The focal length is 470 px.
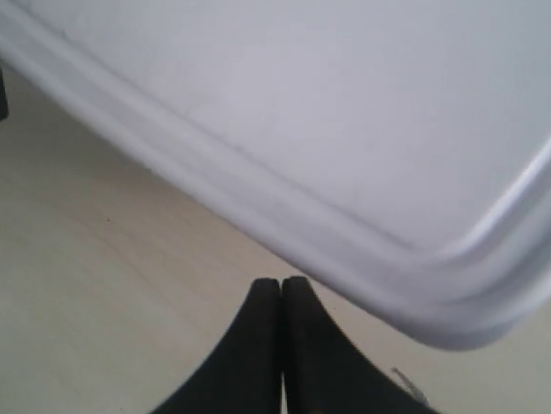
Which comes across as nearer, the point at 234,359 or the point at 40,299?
the point at 234,359

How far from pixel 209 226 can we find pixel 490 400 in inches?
4.31

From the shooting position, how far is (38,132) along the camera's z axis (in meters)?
0.214

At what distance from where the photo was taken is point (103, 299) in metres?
0.206

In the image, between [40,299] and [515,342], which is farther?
[40,299]

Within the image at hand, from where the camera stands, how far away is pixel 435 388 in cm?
15.5

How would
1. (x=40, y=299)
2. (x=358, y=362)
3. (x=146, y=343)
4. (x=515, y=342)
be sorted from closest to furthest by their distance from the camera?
1. (x=358, y=362)
2. (x=515, y=342)
3. (x=146, y=343)
4. (x=40, y=299)

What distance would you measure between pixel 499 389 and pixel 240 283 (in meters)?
0.091

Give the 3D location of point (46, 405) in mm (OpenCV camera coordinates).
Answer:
(-104, 90, 223)

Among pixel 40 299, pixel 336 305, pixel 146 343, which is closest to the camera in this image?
pixel 336 305

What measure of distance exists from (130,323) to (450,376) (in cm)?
12.4

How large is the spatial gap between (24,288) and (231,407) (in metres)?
0.191

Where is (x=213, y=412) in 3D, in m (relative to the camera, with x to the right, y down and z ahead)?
(-0.008, 0.028, 0.066)

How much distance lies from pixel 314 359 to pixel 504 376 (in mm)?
94

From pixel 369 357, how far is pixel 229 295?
0.180 feet

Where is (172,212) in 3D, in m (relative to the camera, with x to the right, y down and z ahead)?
(-0.041, 0.002, 0.189)

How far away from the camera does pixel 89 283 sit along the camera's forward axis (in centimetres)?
20.8

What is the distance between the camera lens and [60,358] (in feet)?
0.713

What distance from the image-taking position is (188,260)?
18.8cm

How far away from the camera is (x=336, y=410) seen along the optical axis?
66 mm

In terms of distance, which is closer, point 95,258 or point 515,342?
point 515,342

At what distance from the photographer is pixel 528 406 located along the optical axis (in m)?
0.145

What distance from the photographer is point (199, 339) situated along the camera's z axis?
18.8cm
